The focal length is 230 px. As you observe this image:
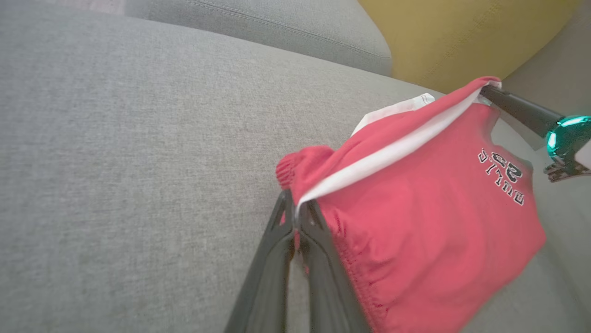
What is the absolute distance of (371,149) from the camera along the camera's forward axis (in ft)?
0.441

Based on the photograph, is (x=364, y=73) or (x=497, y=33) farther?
(x=497, y=33)

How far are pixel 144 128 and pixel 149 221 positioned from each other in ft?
0.196

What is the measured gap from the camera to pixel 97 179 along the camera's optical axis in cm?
10.8

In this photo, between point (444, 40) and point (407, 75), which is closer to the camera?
point (444, 40)

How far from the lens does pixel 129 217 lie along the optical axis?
104 mm

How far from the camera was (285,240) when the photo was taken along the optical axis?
2.95 inches

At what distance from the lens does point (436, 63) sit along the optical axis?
528mm

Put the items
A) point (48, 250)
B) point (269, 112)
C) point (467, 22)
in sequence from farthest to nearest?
point (467, 22), point (269, 112), point (48, 250)

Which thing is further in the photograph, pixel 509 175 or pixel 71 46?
pixel 509 175

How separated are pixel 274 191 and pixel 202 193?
0.139 feet

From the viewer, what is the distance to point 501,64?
541 millimetres

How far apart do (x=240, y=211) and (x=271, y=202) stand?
2.0 cm

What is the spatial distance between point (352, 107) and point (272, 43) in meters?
0.251

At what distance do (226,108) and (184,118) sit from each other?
3.1 cm

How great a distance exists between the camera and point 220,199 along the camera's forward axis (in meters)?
0.126

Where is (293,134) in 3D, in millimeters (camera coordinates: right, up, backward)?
(-1, 33, -176)

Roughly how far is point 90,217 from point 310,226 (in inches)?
3.91

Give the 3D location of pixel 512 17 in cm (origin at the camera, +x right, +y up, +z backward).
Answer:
(44.5, 32.7, -43.0)

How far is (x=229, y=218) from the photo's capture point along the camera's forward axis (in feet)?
0.401

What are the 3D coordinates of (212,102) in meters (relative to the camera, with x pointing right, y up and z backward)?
(-0.061, 0.054, -0.164)

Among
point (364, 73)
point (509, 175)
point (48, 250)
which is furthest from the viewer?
point (364, 73)

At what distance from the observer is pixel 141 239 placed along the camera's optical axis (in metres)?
0.102
